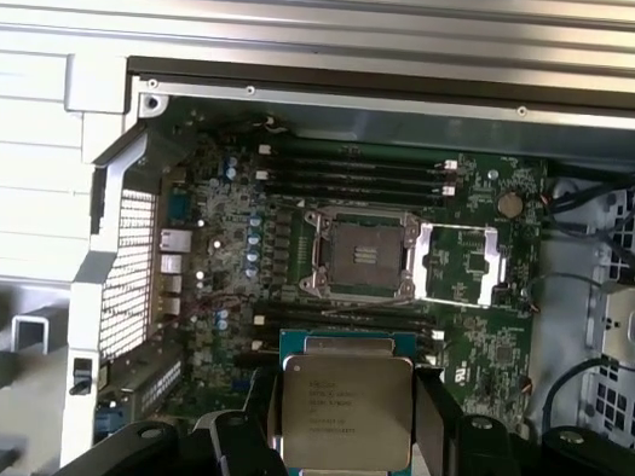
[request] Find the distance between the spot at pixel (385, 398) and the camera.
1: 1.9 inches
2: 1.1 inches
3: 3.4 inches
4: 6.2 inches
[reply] 4: 6.2 inches
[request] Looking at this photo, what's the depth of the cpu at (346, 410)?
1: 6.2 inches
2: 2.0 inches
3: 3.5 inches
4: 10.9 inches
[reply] 1: 6.2 inches
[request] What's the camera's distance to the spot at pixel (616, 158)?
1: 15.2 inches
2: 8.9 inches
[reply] 1: 15.2 inches
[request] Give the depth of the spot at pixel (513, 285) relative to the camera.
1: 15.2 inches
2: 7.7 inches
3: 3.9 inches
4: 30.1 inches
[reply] 1: 15.2 inches
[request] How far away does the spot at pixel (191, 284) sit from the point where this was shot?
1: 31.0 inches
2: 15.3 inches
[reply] 2: 15.3 inches
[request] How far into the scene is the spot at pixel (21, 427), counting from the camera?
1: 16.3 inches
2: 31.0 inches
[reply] 1: 16.3 inches
